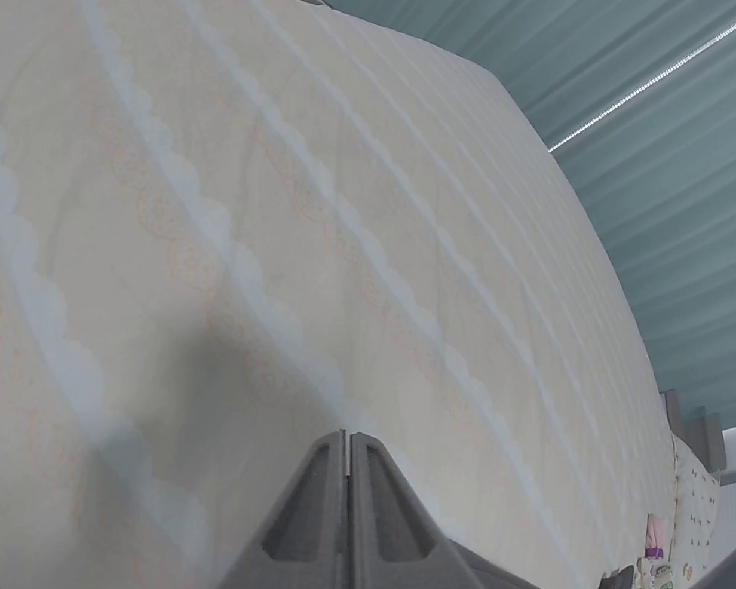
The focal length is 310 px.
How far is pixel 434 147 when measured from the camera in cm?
29.3

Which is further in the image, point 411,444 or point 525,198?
point 525,198

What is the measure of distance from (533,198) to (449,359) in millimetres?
390

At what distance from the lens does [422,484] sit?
14.5cm

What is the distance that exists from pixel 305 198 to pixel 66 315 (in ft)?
0.418

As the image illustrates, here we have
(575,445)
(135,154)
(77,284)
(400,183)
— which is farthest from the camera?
(575,445)

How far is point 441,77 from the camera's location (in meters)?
0.433

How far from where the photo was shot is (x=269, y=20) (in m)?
0.213

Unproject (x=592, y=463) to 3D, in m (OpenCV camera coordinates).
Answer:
(0.265, 0.198, 0.293)

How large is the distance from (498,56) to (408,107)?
1.215 metres

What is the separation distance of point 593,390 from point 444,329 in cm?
31.0

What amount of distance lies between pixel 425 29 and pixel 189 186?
1620 mm

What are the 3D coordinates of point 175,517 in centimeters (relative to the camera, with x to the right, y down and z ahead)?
(-6.3, 7.6, 8.0)

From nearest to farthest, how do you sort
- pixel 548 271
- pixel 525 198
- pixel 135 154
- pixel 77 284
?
pixel 77 284, pixel 135 154, pixel 548 271, pixel 525 198

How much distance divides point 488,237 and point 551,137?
1172 mm

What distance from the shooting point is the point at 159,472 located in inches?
3.25

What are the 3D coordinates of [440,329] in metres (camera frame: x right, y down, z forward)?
(0.046, 0.022, 0.194)

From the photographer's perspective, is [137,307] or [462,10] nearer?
[137,307]

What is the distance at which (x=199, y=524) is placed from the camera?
8.3cm

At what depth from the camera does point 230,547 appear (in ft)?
0.282

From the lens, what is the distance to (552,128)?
106.0 centimetres

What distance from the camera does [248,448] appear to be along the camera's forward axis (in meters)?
0.104

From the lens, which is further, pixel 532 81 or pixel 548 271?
pixel 532 81
